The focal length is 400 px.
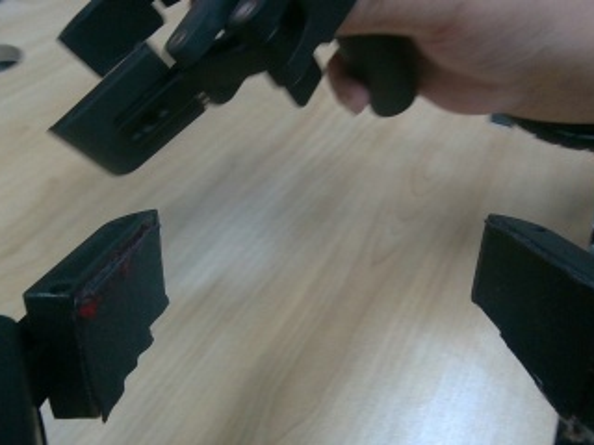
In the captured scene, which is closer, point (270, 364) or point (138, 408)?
point (138, 408)

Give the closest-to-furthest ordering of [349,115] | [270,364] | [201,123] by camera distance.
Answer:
[270,364] → [201,123] → [349,115]

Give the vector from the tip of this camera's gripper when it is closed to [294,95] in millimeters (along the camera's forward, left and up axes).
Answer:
(27, 7, 51)

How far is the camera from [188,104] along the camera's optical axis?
0.362 feet

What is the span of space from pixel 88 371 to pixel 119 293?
0.60 inches

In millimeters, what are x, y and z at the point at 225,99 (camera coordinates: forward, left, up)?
(112, 20, 35)

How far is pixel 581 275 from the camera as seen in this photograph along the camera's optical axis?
0.071m

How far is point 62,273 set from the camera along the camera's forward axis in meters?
0.067

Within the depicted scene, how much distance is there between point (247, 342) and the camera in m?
0.229

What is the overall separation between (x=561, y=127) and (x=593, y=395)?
0.159 meters

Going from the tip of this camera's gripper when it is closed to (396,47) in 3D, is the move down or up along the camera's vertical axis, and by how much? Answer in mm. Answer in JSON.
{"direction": "up", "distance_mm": 80}

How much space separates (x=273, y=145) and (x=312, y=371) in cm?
18.2

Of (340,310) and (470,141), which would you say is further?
(470,141)

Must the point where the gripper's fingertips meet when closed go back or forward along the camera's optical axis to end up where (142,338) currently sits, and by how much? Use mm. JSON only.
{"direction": "back", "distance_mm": 28}

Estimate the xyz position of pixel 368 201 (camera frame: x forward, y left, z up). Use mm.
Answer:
(305, -53, 16)

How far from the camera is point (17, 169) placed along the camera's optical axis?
11.15 inches

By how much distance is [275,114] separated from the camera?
353 mm

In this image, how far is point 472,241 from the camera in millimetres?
294

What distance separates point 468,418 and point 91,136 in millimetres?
226

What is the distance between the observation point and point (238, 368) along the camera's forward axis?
21.9 centimetres

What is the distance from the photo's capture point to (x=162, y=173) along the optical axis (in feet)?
0.974

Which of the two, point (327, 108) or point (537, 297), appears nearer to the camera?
point (537, 297)

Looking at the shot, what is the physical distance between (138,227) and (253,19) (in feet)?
0.182

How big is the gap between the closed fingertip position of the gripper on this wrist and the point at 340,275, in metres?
0.155

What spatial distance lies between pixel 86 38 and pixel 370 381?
220 mm

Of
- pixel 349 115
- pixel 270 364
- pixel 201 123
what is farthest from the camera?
pixel 349 115

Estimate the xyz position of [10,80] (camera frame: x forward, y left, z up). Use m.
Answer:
(0.341, 0.253, 0.125)
